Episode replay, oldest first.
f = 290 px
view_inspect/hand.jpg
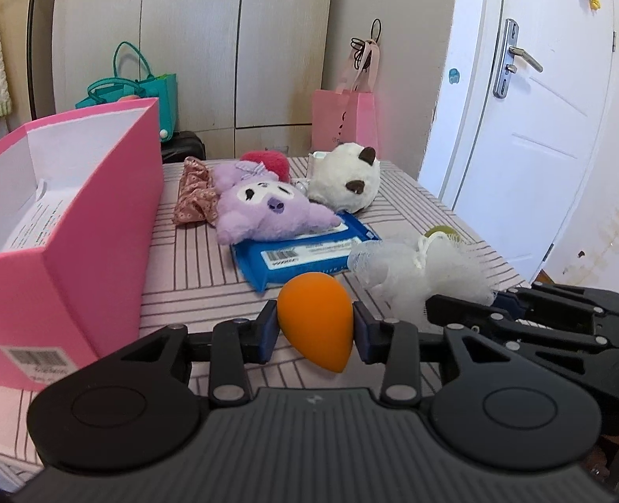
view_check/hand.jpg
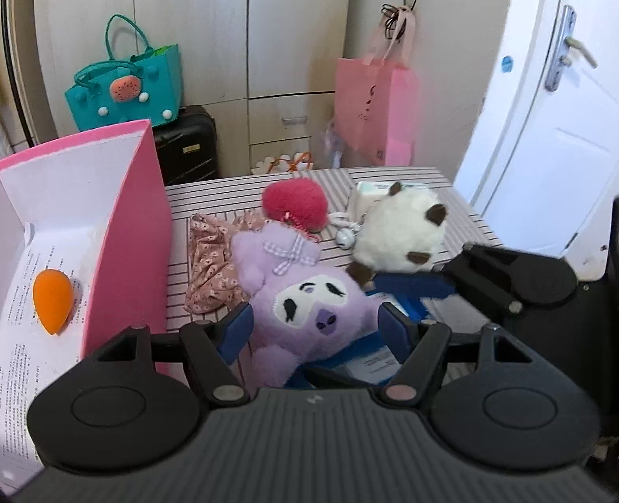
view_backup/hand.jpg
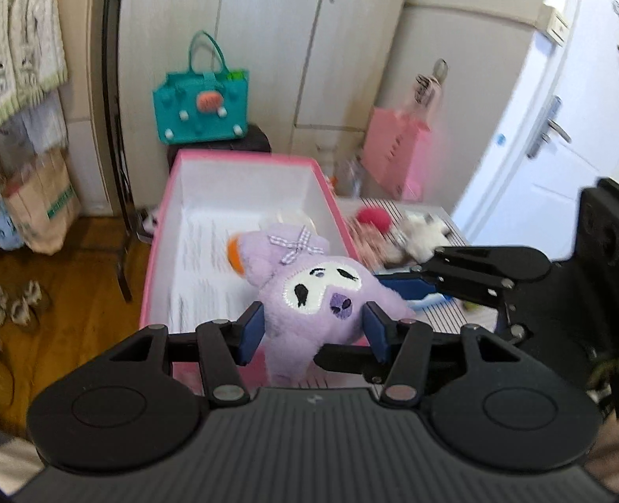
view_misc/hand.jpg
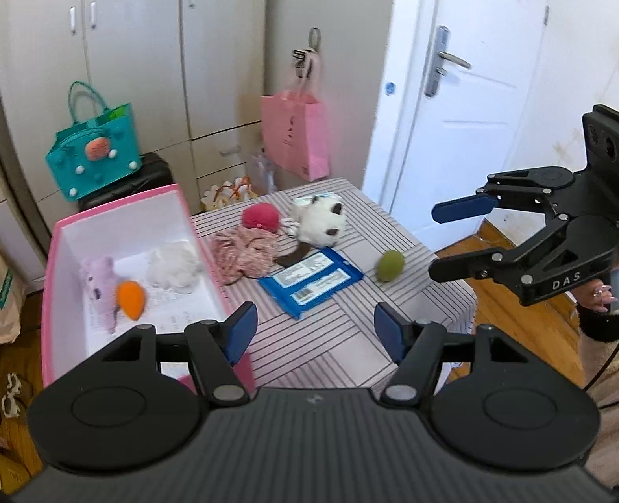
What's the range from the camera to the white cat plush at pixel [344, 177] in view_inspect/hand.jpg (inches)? 11.2 inches.
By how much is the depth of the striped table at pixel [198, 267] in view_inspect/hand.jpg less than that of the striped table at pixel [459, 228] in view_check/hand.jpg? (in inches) 3.2 inches.
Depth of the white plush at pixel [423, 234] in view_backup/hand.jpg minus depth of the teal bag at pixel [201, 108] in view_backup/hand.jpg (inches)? -11.8 inches.
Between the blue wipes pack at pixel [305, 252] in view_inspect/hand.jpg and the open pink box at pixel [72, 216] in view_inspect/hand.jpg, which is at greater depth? The blue wipes pack.
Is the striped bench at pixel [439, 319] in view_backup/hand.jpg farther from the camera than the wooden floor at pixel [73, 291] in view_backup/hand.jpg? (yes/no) No.
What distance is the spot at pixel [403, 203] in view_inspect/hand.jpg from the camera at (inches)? 14.4 inches.
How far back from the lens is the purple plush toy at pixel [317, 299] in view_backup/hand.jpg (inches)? 6.0 inches.
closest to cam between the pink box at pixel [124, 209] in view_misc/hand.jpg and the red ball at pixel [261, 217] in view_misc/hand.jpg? The pink box.
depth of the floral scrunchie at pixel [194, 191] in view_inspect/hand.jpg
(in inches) 10.1 inches.
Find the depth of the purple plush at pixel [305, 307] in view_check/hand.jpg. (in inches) 6.4 inches.
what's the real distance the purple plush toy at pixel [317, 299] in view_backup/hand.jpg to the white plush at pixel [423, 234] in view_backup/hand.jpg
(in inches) 14.1 inches.
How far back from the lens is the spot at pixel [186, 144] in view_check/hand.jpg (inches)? 28.2 inches.
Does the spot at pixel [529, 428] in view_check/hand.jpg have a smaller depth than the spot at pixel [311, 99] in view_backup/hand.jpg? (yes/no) Yes.
